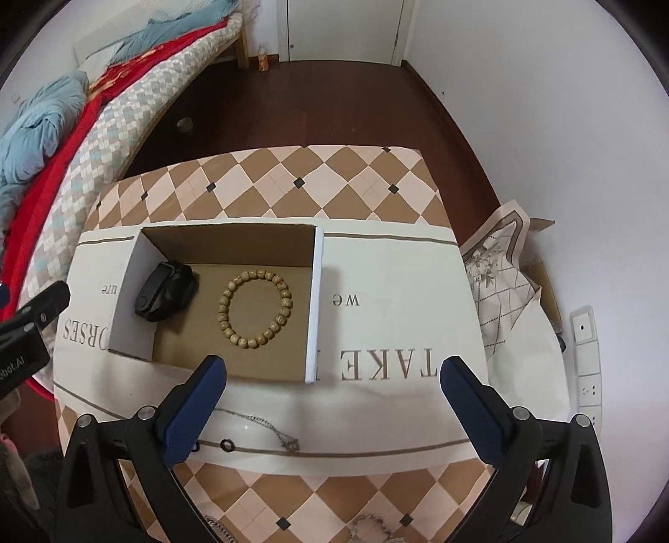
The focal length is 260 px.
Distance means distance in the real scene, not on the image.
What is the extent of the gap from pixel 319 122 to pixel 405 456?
124.7cm

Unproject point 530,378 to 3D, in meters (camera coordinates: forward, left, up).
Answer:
(0.444, -0.464, -0.221)

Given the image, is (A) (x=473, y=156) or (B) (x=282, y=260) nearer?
(B) (x=282, y=260)

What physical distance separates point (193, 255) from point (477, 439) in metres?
0.274

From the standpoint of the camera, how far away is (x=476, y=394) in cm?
7.4

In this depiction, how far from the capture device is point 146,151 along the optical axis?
0.950 m

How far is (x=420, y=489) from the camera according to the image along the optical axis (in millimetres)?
181

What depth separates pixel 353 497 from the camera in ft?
0.585

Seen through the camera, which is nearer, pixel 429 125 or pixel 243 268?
pixel 243 268

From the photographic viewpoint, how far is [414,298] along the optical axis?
0.256 m

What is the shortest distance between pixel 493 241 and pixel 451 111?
99.0 centimetres

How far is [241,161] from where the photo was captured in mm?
316

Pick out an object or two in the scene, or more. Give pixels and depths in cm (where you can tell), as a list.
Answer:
- table (317,183): 30.4 cm
- bead bracelet (254,309)
- open box (313,301): 17.4 cm
- thin chain (267,425)
- black band (165,291)

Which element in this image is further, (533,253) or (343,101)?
(343,101)

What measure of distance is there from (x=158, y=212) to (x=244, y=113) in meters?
1.120

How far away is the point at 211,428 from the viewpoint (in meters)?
0.195

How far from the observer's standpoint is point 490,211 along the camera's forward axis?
866 millimetres

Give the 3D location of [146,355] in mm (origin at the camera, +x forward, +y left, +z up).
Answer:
(203, 188, -72)
